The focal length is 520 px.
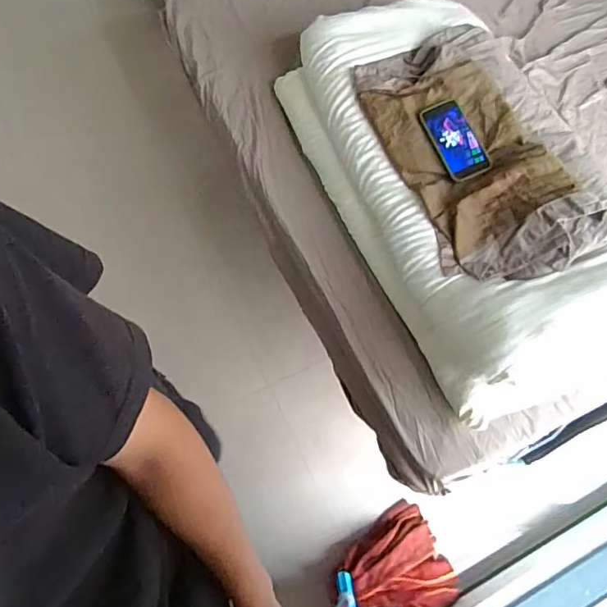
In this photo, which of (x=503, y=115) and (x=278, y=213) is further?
(x=278, y=213)

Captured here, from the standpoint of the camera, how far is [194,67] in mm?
1312

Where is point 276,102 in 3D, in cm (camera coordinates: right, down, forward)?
(-6.6, -49.7, 125.0)

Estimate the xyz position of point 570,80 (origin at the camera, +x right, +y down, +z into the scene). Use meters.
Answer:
(0.675, -0.564, 1.295)

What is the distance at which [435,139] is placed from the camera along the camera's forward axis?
986 millimetres

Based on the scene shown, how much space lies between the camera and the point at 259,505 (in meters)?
1.50

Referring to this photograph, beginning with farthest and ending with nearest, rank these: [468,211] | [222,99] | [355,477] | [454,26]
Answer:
[355,477] > [222,99] > [454,26] > [468,211]

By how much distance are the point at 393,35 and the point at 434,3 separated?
0.17 meters

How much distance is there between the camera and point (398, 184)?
3.297 ft

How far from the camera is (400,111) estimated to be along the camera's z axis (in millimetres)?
1015

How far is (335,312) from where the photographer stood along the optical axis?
3.660ft

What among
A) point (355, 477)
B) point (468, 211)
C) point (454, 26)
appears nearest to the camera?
point (468, 211)

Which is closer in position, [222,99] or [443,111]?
[443,111]

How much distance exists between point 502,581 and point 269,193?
1113mm

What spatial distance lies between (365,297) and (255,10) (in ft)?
2.63

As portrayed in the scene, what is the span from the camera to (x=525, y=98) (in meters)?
0.99

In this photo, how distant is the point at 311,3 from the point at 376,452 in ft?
4.03

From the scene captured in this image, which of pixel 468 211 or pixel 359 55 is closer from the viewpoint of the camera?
pixel 468 211

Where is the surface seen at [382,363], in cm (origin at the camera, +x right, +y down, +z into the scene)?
(16.7, 12.6, 109.8)

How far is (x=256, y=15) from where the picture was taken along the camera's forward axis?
1292 mm

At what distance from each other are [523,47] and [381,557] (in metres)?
1.34

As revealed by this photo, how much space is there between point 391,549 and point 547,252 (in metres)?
0.86

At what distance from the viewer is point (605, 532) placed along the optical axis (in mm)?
1344
